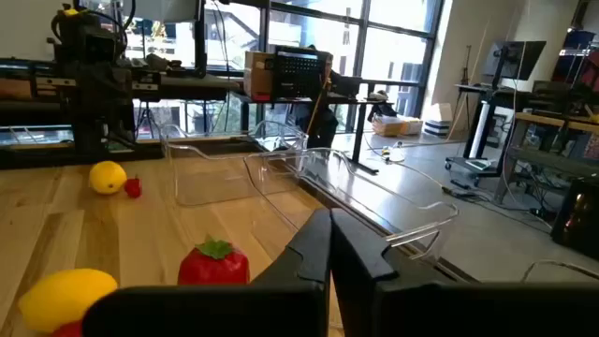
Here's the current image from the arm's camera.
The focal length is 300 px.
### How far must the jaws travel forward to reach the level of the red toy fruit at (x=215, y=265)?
14 centimetres

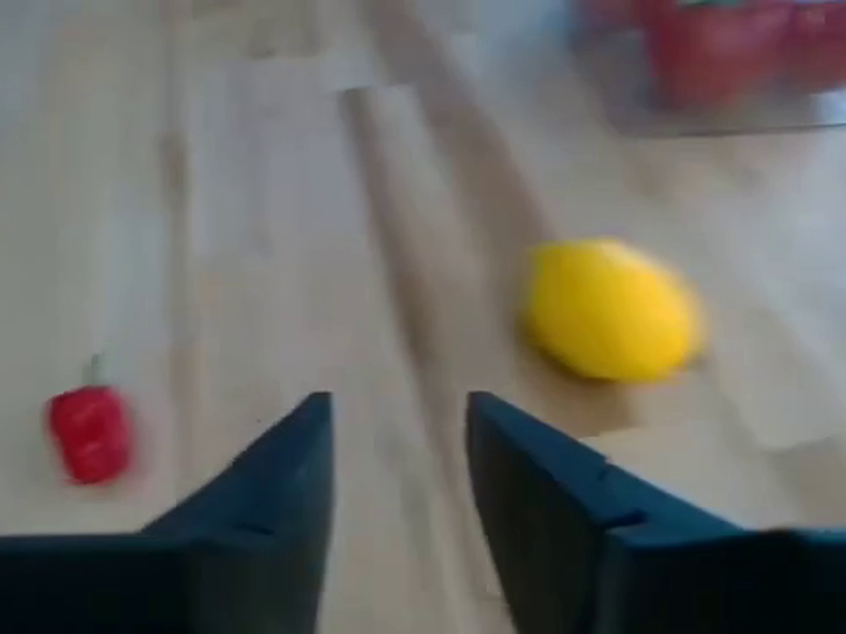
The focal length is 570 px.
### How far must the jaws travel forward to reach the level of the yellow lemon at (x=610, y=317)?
10 centimetres

